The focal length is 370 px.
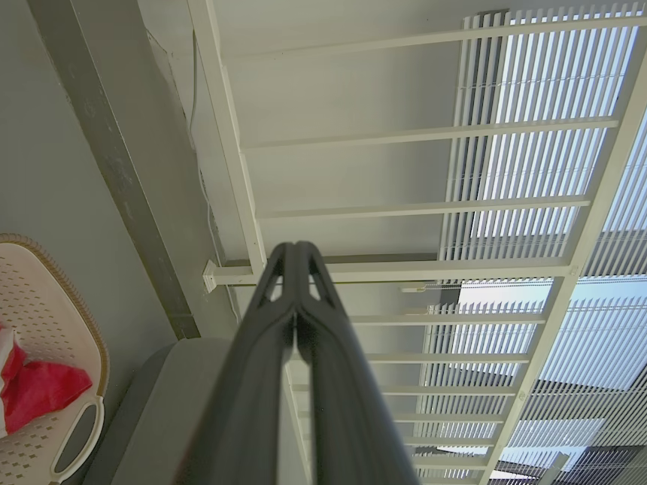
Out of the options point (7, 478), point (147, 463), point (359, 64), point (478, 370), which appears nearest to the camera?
point (7, 478)

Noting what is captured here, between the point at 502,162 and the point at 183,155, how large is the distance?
2.650 ft

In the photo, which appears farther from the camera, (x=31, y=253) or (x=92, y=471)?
(x=92, y=471)

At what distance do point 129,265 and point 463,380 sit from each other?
3.837 ft

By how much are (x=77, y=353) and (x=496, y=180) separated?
961 millimetres

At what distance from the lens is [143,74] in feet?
2.46

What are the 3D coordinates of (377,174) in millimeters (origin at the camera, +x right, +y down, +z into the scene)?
(158, -205, 1117)

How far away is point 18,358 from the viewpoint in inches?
17.83

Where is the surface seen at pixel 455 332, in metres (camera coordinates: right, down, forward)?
(0.426, 0.293, 1.252)

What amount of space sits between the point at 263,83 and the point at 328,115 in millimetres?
199

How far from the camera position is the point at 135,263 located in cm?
81.6

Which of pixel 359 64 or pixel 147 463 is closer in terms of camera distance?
pixel 147 463

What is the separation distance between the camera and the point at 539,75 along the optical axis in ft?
2.77

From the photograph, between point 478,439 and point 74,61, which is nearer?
point 74,61

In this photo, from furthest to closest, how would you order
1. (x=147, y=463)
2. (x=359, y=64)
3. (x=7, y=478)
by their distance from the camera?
(x=359, y=64)
(x=147, y=463)
(x=7, y=478)

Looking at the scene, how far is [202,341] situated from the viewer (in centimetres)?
79.4

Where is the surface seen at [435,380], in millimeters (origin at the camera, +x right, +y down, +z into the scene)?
(397, 491, 1365)

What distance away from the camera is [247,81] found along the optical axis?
969mm

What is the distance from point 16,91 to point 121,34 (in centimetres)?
25.7

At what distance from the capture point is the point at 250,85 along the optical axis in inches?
38.39

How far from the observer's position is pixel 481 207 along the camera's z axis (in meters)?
0.93

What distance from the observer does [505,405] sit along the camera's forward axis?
133.2 cm

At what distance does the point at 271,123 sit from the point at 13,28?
0.64 metres
